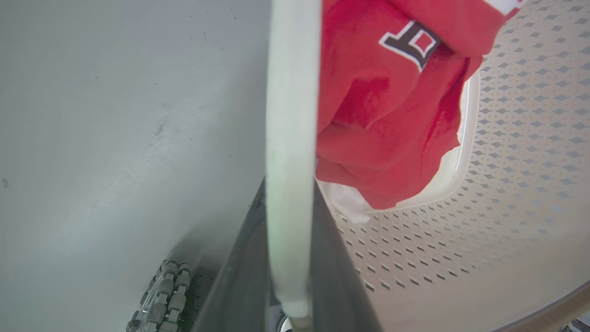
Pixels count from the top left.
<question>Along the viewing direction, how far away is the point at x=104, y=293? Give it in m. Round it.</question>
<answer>0.41 m</answer>
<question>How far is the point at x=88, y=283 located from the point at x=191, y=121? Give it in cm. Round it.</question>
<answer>35 cm</answer>
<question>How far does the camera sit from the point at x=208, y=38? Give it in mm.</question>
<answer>363 mm</answer>
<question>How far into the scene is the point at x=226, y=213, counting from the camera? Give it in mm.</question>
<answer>437 mm</answer>
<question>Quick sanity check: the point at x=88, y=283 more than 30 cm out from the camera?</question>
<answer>yep</answer>
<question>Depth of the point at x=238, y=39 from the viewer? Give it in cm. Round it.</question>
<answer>37 cm</answer>
